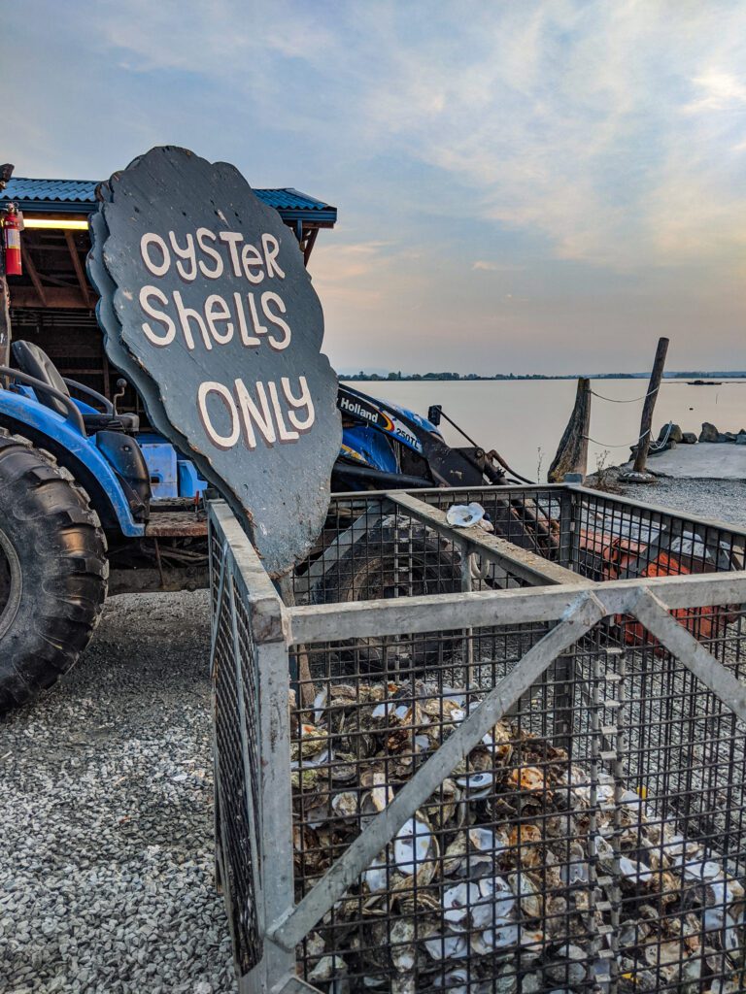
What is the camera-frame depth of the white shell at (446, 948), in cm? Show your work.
Edge pixels: (426, 949), (468, 945)
True size across the view: about 10.0 cm
Size in pixels = sqrt((468 - 426)^2 + (949 - 945)^2) = 42 px
Focal length: about 740 px
Depth = focal length * true size / size in pixels = 740 * 10.0 / 42 = 176.2 cm
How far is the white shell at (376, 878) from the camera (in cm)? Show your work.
Edge pixels: (375, 858), (375, 894)
True size across the view: about 9.0 cm
Size in pixels = 894 - 858 = 36 px
Depth = focal length * true size / size in pixels = 740 * 9.0 / 36 = 185.0 cm
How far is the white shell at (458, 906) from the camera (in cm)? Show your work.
Edge pixels: (461, 882), (461, 930)
True size across the view: about 11.2 cm
Size in pixels = 930 - 882 = 48 px
Depth = focal length * true size / size in pixels = 740 * 11.2 / 48 = 172.7 cm
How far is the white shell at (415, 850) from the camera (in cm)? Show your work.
Edge pixels: (412, 818), (412, 875)
True size across the view: about 14.0 cm
Size in pixels = 875 - 818 = 57 px
Depth = focal length * true size / size in pixels = 740 * 14.0 / 57 = 181.8 cm
